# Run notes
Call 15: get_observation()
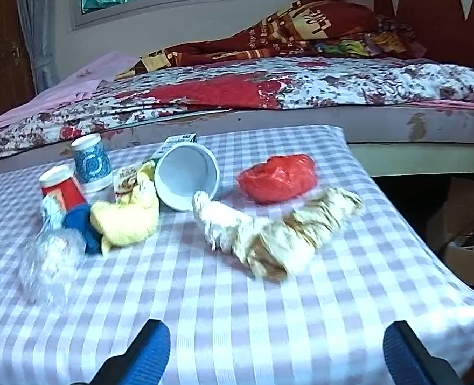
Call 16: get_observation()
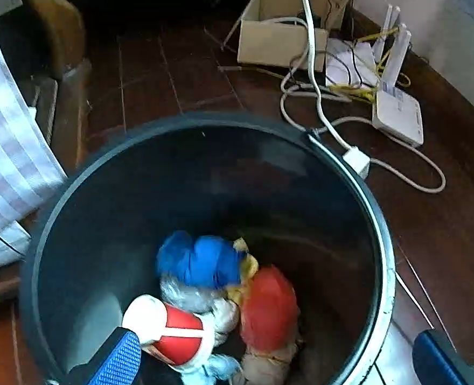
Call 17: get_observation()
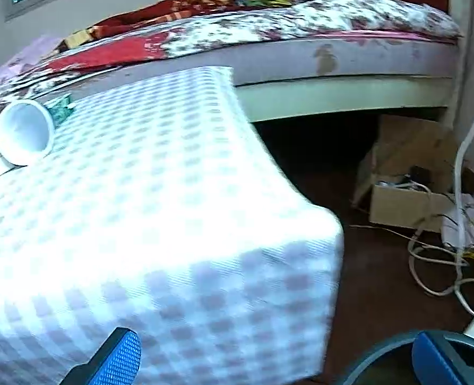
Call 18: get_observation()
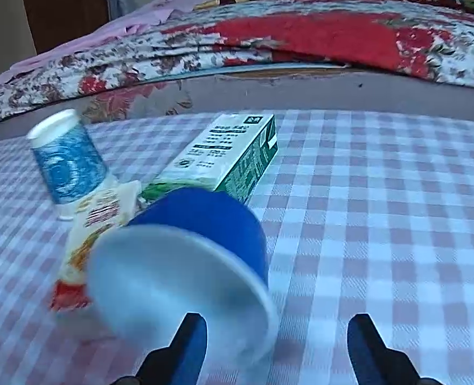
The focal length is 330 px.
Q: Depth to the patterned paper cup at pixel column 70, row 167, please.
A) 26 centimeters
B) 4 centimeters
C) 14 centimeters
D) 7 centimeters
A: A)
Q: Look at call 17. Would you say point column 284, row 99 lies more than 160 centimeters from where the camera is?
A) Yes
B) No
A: B)
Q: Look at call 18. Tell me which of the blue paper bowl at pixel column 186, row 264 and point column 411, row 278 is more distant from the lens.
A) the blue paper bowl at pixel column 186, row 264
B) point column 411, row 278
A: B)
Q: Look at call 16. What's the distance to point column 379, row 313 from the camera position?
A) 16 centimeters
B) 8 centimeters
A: A)
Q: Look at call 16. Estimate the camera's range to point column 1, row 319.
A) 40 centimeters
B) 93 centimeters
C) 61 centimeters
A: A)
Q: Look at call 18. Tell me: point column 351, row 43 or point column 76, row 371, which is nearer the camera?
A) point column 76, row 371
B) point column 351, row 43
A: A)
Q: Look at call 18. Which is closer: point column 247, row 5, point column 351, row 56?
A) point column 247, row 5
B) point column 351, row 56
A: B)
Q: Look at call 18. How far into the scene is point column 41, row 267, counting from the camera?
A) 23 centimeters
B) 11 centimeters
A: A)
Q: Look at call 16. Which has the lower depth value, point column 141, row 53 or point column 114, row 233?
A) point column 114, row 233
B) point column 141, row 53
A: A)
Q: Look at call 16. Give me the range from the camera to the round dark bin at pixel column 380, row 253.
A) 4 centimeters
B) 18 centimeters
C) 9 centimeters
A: B)
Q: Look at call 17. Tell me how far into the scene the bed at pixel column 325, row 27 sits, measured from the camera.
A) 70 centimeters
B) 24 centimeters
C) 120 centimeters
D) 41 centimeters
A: A)
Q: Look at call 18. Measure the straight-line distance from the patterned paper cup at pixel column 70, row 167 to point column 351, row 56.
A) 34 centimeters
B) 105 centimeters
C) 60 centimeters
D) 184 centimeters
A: A)
